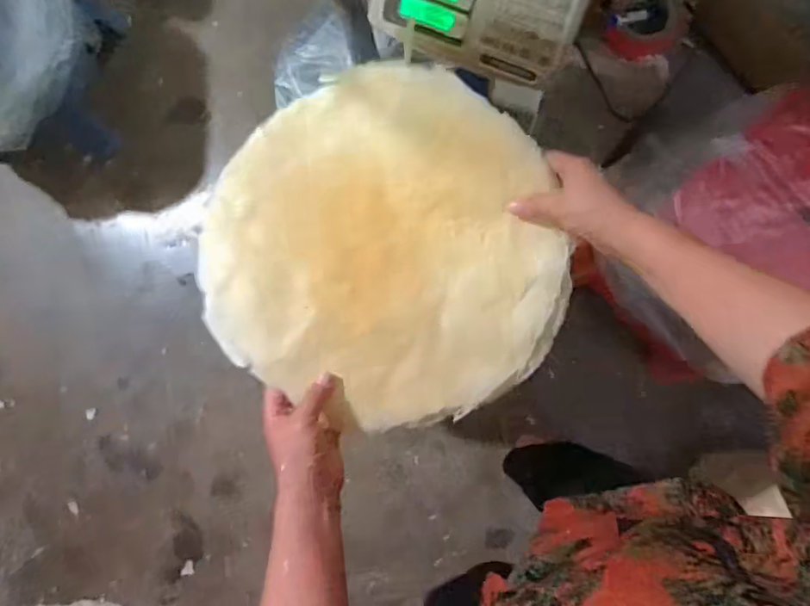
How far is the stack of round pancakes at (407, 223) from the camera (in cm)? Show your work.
Edges: (197, 245), (572, 247)
True size ~ 39.3 cm
Size in the image = sqrt((572 - 197)**2 + (247 - 245)**2) = 375 px
Focal length ~ 580 px
Distance from the camera = focal length * true size / size in the image = 580 * 39.3 / 375 = 60.8 cm
